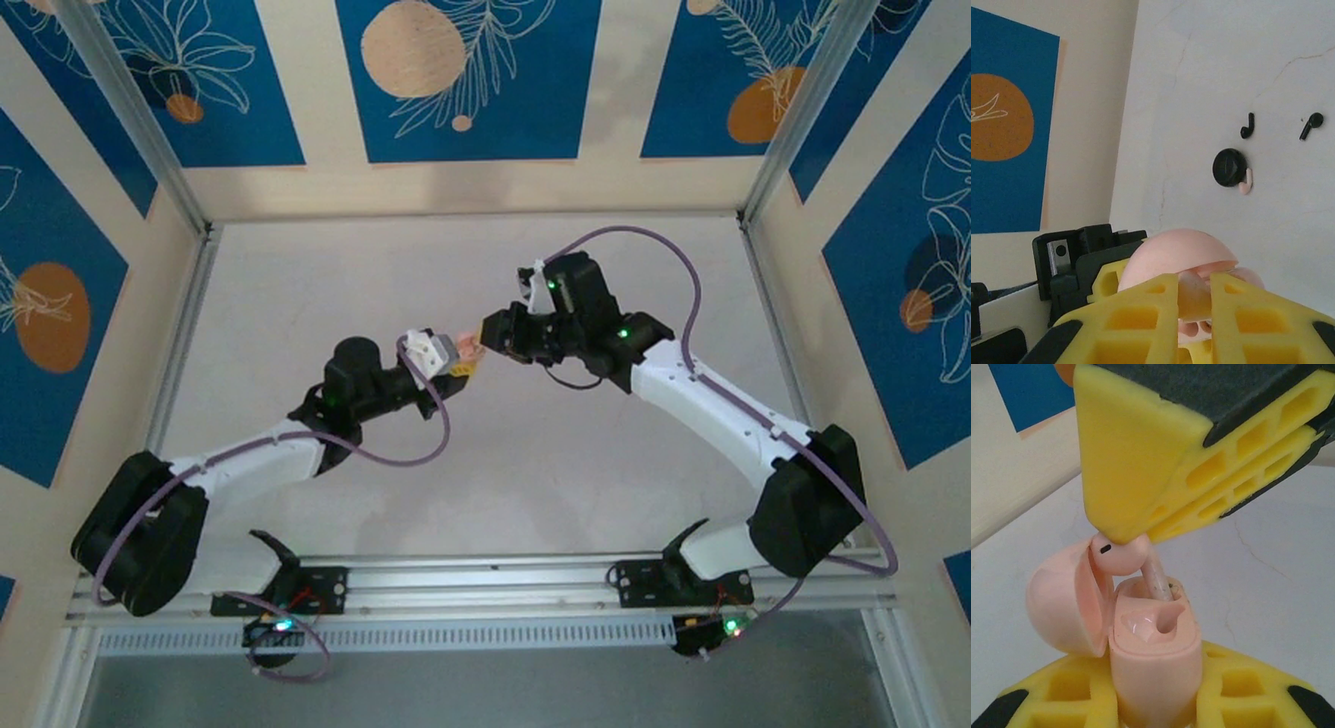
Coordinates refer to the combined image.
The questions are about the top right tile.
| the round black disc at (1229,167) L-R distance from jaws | Right by 4cm. |
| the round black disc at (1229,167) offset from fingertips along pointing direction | 27cm. |
